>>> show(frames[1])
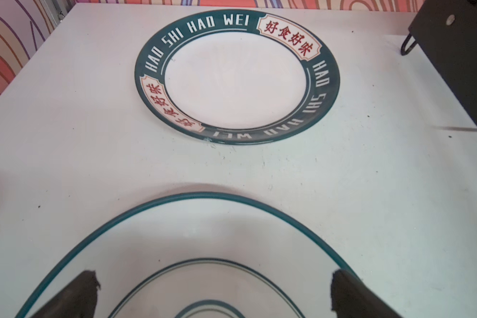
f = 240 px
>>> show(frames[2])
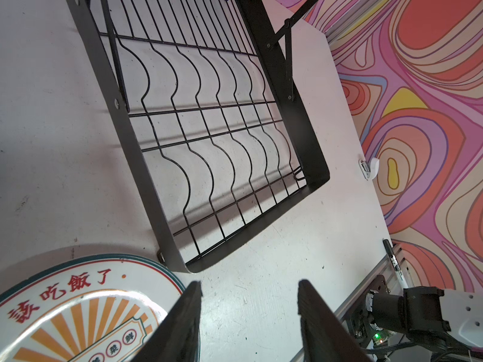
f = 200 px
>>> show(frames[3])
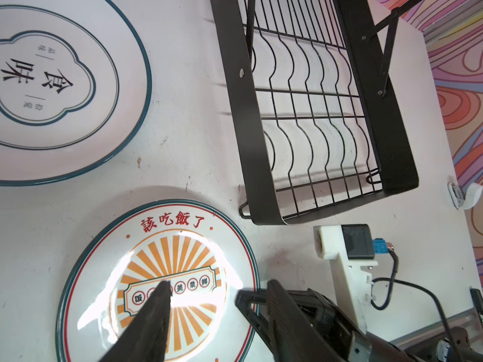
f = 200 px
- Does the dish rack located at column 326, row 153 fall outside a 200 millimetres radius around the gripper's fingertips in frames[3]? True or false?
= True
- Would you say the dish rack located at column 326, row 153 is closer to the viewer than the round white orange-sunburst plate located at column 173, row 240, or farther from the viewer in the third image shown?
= farther
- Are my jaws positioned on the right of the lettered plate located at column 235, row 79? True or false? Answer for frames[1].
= False
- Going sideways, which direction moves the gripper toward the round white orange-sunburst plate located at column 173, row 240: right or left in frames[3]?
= left
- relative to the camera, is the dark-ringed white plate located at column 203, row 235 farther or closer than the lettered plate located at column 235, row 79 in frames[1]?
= closer
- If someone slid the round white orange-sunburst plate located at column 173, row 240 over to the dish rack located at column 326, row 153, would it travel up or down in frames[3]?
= up
